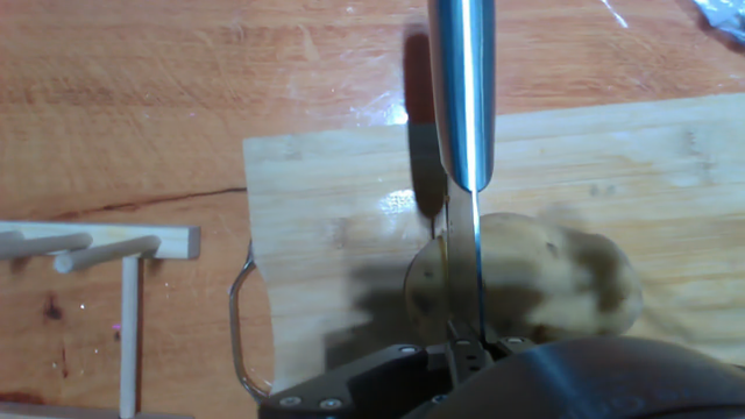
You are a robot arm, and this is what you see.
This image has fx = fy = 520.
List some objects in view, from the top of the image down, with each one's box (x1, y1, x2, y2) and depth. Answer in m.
1. wooden cutting board: [244, 94, 745, 391], 0.325 m
2. potato: [405, 213, 643, 343], 0.265 m
3. wooden rack: [0, 221, 200, 419], 0.311 m

